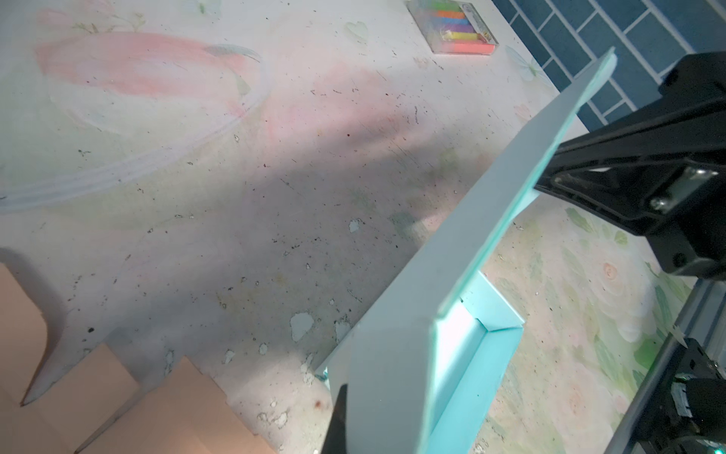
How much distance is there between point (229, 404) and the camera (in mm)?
176

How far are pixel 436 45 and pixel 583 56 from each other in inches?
13.70

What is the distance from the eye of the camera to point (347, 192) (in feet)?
0.870

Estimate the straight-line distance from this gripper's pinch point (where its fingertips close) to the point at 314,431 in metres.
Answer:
0.122

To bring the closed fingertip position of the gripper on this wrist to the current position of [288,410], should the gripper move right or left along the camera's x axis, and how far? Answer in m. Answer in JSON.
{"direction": "left", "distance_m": 0.046}

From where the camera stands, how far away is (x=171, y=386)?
0.169m

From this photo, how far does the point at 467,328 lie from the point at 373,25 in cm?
41.4

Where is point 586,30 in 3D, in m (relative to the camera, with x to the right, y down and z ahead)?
(0.451, -0.394, 0.494)

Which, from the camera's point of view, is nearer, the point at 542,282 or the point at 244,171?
the point at 244,171

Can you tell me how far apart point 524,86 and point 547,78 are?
0.092 metres

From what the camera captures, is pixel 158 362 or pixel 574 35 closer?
pixel 158 362

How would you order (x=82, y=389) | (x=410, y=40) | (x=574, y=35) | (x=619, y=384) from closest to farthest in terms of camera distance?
(x=82, y=389)
(x=619, y=384)
(x=410, y=40)
(x=574, y=35)

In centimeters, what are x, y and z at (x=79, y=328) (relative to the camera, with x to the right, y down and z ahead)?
(-17.8, 4.8, 16.5)

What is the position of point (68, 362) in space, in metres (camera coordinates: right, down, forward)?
(-0.178, 0.066, 0.158)

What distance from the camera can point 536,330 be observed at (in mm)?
285

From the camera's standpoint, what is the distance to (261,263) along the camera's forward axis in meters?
0.214

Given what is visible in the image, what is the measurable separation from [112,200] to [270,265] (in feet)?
0.411

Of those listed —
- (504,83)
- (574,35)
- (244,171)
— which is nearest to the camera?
(244,171)

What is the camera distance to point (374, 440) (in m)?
0.064

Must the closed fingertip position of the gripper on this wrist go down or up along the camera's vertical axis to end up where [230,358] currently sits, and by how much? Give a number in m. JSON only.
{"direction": "down", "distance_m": 0.024}

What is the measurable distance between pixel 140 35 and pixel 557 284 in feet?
1.733

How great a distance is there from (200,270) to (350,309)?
0.125 meters

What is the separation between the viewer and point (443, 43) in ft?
1.314

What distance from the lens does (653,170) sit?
142mm

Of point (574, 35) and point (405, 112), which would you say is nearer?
point (405, 112)

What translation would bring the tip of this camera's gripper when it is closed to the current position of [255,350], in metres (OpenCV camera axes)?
(-0.073, 0.021, 0.098)

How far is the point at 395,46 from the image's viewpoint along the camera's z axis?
1.241 feet
